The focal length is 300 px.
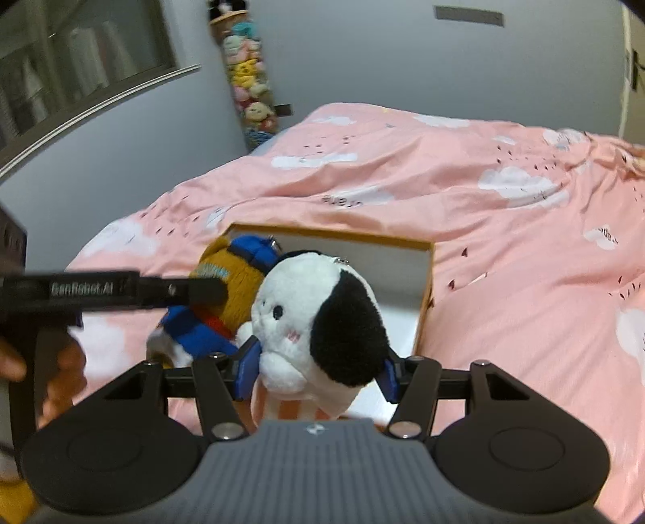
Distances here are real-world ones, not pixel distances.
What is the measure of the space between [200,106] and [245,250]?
1.866 metres

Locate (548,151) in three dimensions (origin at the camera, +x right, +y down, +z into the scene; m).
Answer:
(0.663, -0.346, 0.631)

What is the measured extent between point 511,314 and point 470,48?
1795 millimetres

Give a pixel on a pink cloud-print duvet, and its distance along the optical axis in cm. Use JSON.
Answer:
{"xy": [504, 250], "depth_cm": 42.3}

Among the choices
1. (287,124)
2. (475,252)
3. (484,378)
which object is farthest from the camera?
(287,124)

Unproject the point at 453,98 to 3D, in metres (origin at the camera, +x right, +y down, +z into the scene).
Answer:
(0.834, -1.063, 1.507)

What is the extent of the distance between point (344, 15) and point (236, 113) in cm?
103.6

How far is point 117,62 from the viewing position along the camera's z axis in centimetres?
109.0

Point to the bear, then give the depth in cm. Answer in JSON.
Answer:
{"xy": [238, 282], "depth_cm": 20.0}

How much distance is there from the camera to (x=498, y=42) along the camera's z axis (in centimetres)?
112.9

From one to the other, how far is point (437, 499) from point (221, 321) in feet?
0.569

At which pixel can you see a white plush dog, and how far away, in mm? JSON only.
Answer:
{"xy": [319, 323], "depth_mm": 113}

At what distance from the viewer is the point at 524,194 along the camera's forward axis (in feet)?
1.680

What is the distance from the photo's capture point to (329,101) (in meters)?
1.837

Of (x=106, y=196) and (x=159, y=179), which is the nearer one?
(x=106, y=196)

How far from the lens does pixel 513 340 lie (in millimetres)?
249

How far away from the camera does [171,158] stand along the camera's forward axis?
1.525 metres

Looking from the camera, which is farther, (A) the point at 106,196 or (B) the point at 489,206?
(A) the point at 106,196

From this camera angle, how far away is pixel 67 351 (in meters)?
0.129

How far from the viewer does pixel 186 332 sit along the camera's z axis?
0.187 metres
